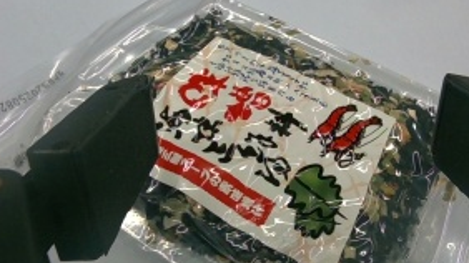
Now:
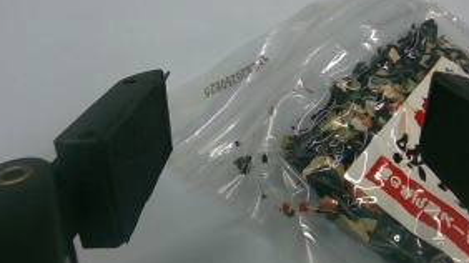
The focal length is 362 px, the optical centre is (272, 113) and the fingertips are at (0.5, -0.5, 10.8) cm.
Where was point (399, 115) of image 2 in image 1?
[164, 92]
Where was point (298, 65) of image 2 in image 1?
[82, 71]
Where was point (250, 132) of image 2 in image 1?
[30, 133]
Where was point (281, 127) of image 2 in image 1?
[57, 123]
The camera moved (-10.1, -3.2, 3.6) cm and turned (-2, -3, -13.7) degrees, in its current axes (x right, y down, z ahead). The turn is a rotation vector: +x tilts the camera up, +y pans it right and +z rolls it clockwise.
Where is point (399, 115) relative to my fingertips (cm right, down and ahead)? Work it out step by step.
Same point in image 1: (164, 92)
Lens distortion: small
Without the rotation = (164, 92) rotated by (2, 3, 13.7) degrees = (193, 57)
Shift in x = 193 - 399 = -206 px
Pixels from centre = 193 - 272 = -79 px
Depth = (focal length * move right - pixels from centre * move ahead) / shift = (362 * (-10.1) - (-79) * 3.6) / (-206) = (-3656.2 - (-284.4)) / (-206) = -3371.8 / (-206) = 16.4 cm
Right of the camera = (x - centre x) * depth / focal length = (399 - 272) * 16.4 / 362 = 5.8 cm
Down from the camera = (y - centre y) * depth / focal length = (115 - 113) * 16.4 / 362 = 0.1 cm
From the fingertips = (right, down, depth) - fingertips = (5.8, 0.1, 16.4) - (0.5, -0.5, 10.8) = (5.3, 0.6, 5.6) cm
Would closing now pinch that exact spot? no
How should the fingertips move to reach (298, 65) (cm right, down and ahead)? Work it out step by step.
Same point in image 1: (82, 71)
Lens distortion: small
Without the rotation = (82, 71) rotated by (2, 3, 13.7) degrees = (121, 19)
Shift in x = 121 - 298 = -177 px
Pixels from centre = 121 - 272 = -151 px
Depth = (focal length * move right - pixels from centre * move ahead) / shift = (362 * (-10.1) - (-151) * 3.6) / (-177) = (-3656.2 - (-543.6)) / (-177) = -3112.6 / (-177) = 17.6 cm
Right of the camera = (x - centre x) * depth / focal length = (298 - 272) * 17.6 / 362 = 1.3 cm
Down from the camera = (y - centre y) * depth / focal length = (65 - 113) * 17.6 / 362 = -2.3 cm
From the fingertips = (right, down, depth) - fingertips = (1.3, -2.3, 17.6) - (0.5, -0.5, 10.8) = (0.8, -1.8, 6.8) cm
Would closing now pinch that exact spot? no
